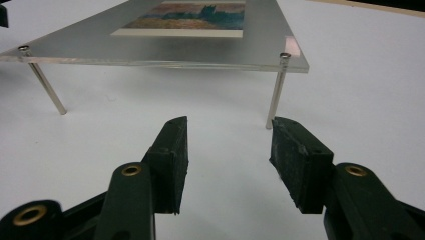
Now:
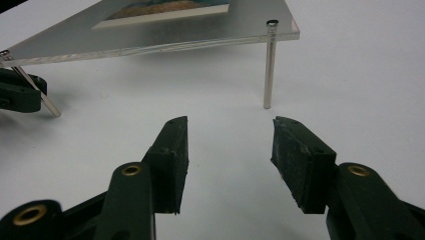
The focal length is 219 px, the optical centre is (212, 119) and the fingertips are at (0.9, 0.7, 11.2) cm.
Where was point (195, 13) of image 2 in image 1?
[211, 34]
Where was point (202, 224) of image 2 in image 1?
[201, 227]
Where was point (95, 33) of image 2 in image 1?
[113, 40]
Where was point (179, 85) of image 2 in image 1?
[184, 97]
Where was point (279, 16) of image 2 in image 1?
[288, 49]
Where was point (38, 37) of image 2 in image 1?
[54, 36]
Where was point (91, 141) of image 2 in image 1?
[96, 142]
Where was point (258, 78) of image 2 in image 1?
[262, 101]
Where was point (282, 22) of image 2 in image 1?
[292, 56]
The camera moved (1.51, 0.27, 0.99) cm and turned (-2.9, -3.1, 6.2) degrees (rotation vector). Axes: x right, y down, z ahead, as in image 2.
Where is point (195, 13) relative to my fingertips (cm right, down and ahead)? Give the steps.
In image 1: (211, 34)
Lens distortion: small
Without the rotation = (211, 34) rotated by (2.9, 3.1, -6.2) degrees = (213, 21)
Shift in x = 213 - 195 = 18 px
Pixels from centre = 213 - 212 = 1 px
Depth = (focal length * move right - pixels from centre * move ahead) / shift = (219 * 1.51 - 1 * 0.99) / 18 = (330.69 - 0.99) / 18 = 329.7 / 18 = 18.3 cm
Right of the camera = (x - centre x) * depth / focal length = (195 - 212) * 18.3 / 219 = -1.4 cm
Down from the camera = (y - centre y) * depth / focal length = (13 - 119) * 18.3 / 219 = -8.9 cm
From the fingertips = (right, down, depth) - fingertips = (-1.4, -8.9, 18.3) - (0.9, 0.7, 11.2) = (-2.3, -9.6, 7.1) cm
Would closing now pinch that exact spot? no
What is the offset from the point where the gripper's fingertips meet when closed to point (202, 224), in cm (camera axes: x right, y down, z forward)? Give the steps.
In image 1: (201, 227)
Lens distortion: small
Without the rotation = (201, 227) rotated by (2.9, 3.1, -6.2) degrees = (224, 213)
Shift in x = 224 - 202 = 22 px
Pixels from centre = 224 - 212 = 12 px
Depth = (focal length * move right - pixels from centre * move ahead) / shift = (219 * 1.51 - 12 * 0.99) / 22 = (330.69 - 11.88) / 22 = 318.81 / 22 = 14.5 cm
Right of the camera = (x - centre x) * depth / focal length = (202 - 212) * 14.5 / 219 = -0.7 cm
Down from the camera = (y - centre y) * depth / focal length = (224 - 119) * 14.5 / 219 = 7.0 cm
From the fingertips = (right, down, depth) - fingertips = (-0.7, 7.0, 14.5) - (0.9, 0.7, 11.2) = (-1.6, 6.3, 3.3) cm
Would closing now pinch that exact spot? no
